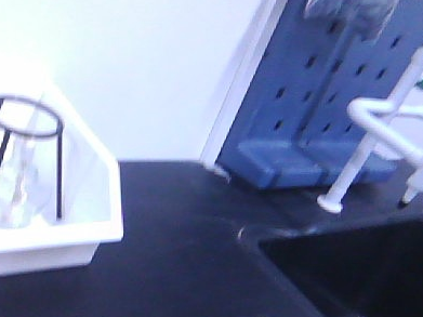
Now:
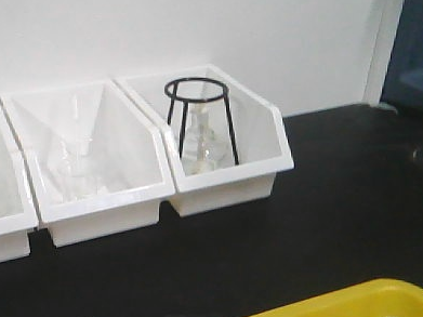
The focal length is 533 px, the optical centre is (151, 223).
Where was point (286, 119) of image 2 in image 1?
[122, 165]
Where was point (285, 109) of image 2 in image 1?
[121, 152]
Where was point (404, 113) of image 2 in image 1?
[235, 182]
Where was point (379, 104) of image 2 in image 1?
[214, 166]
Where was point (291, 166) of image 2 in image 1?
[118, 236]
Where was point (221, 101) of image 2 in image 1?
[53, 140]
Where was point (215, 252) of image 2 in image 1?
out of view
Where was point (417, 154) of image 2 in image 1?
[242, 234]
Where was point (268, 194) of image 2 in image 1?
[88, 261]
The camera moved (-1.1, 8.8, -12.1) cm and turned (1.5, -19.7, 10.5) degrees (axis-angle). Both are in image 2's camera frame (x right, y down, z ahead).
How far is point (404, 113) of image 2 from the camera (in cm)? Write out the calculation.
Same point in image 1: (235, 182)
Lens distortion: small
Without the rotation = (235, 182) rotated by (-1.5, 19.7, -10.5) degrees = (431, 157)
Parallax in y = 157 - 113 = 44 px
Pixels from centre = 157 - 223 = -66 px
Depth = (focal length * move down - pixels from centre * move ahead) / parallax = (533 * 8.8 - (-66) * (-12.1)) / 44 = (4690.4 - 798.6) / 44 = 3891.8 / 44 = 88.5 cm
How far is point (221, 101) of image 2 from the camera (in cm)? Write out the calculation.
Same point in image 1: (53, 140)
Lens distortion: small
Without the rotation = (53, 140) rotated by (-1.5, 19.7, -10.5) degrees = (225, 157)
Parallax in y = 157 - 101 = 56 px
Pixels from centre = 157 - 223 = -66 px
Depth = (focal length * move down - pixels from centre * move ahead) / parallax = (533 * 8.8 - (-66) * (-12.1)) / 56 = (4690.4 - 798.6) / 56 = 3891.8 / 56 = 69.5 cm
